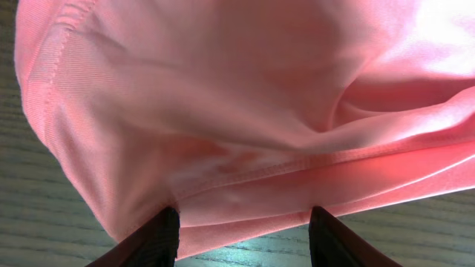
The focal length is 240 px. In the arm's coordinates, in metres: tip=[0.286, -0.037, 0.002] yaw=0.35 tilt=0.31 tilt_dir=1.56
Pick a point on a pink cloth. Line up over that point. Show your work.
Pink cloth: at (243, 111)
Spot straight below the gripper: (236, 212)
Offset right in the image ≈ 0.002 m
Offset up in the image ≈ 0.043 m
Image right, in the arm's axes = (cos(yaw), sin(yaw)) = (cos(0.35), sin(0.35)) = (0.939, 0.343)
Image up, in the arm's axes = (-sin(yaw), cos(yaw)) = (-0.343, 0.939)
Move = offset right × image right + offset up × image up = 0.002 × (0.939, 0.343) + 0.043 × (-0.343, 0.939) = (-0.013, 0.041) m
New position = tip + move = (0.286, -0.037) + (-0.013, 0.041) = (0.273, 0.004) m
Length of the move = √((-0.013)² + 0.041²) = 0.043 m
Already lined up (within 0.02 m)? 0.043 ≥ 0.02, so no
